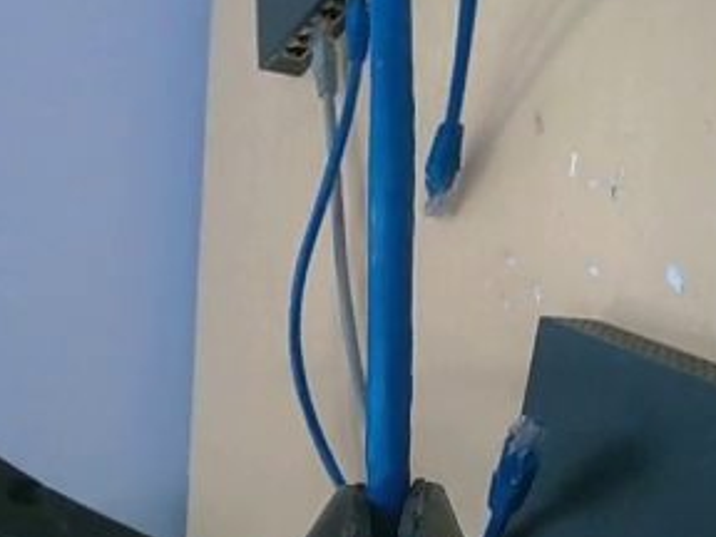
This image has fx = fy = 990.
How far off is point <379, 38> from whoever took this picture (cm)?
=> 14.0
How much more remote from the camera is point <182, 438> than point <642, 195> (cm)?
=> 46.3
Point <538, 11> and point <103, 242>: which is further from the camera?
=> point <103, 242>
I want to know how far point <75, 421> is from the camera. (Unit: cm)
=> 74.7
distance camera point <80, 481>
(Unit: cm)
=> 74.5
